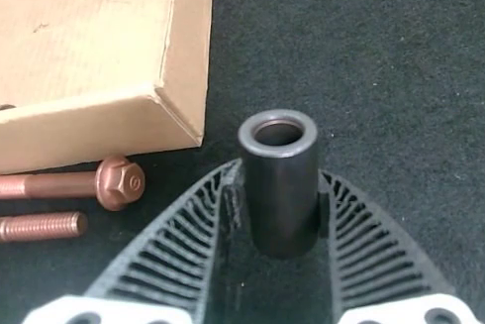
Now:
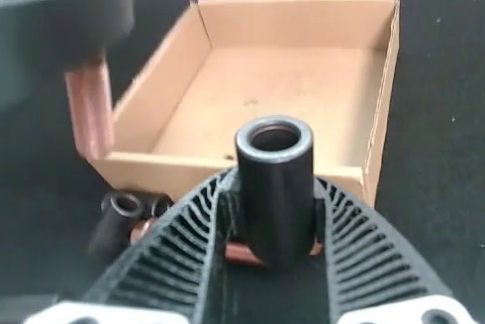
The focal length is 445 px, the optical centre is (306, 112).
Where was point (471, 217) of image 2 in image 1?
[317, 104]
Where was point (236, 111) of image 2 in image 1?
[22, 42]
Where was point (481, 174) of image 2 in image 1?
[324, 50]
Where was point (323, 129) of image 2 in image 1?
[134, 42]
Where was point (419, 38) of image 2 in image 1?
out of view
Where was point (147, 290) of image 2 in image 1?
on the gripper
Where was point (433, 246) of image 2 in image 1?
hidden
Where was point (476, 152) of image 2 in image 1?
[317, 24]
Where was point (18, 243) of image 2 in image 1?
out of view
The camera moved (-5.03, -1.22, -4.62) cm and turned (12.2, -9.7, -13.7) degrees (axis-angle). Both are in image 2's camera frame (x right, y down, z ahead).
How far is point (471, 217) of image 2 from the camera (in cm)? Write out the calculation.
Same point in image 1: (317, 104)
Lens distortion: small
With the camera's turn undone = (317, 104) rotated by (-12.2, 9.7, 13.7) degrees = (384, 212)
Shift in x = 384 − 471 = -87 px
Pixels from centre = 384 − 306 = 78 px
Depth = (focal length × move right − pixels from centre × move ahead) / shift = (445 × (-5.03) − 78 × (-4.62)) / (-87) = (-2238.35 − (-360.36)) / (-87) = -1877.99 / (-87) = 21.6 cm
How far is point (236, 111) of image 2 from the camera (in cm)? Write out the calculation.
Same point in image 1: (22, 42)
Lens distortion: small
With the camera's turn undone = (22, 42) rotated by (-12.2, 9.7, 13.7) degrees = (134, 88)
Shift in x = 134 − 236 = -102 px
Pixels from centre = 134 − 306 = -172 px
Depth = (focal length × move right − pixels from centre × move ahead) / shift = (445 × (-5.03) − (-172) × (-4.62)) / (-102) = (-2238.35 − 794.64) / (-102) = -3032.99 / (-102) = 29.7 cm
